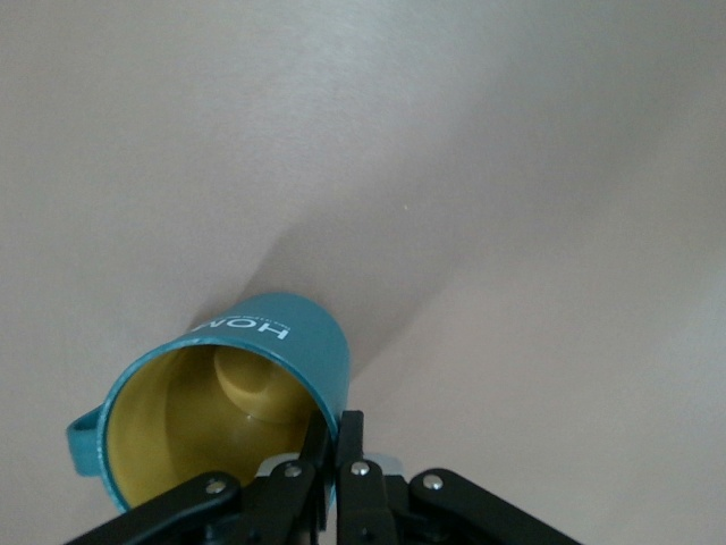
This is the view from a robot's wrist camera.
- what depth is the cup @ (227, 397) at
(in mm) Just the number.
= 218
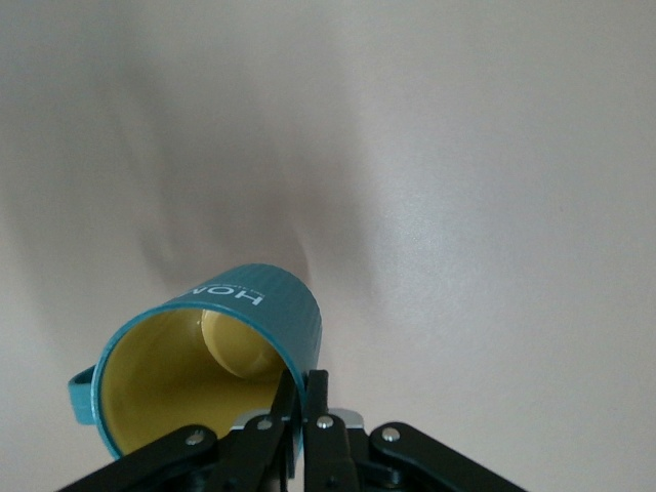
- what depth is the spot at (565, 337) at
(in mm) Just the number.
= 280
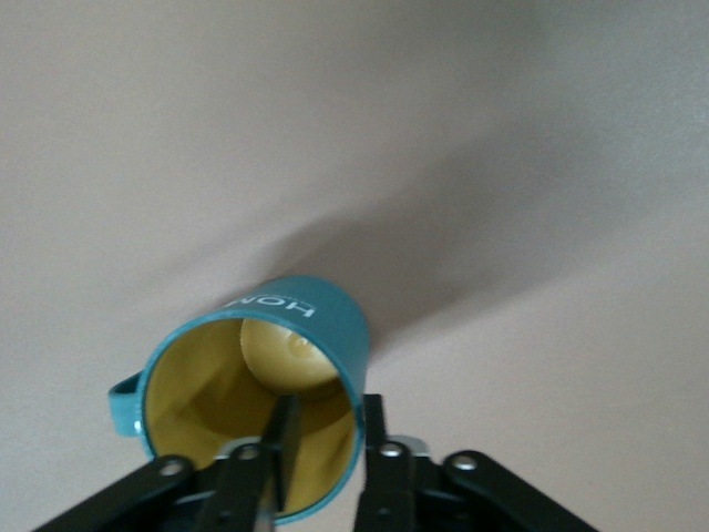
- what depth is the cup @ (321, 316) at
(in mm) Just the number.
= 167
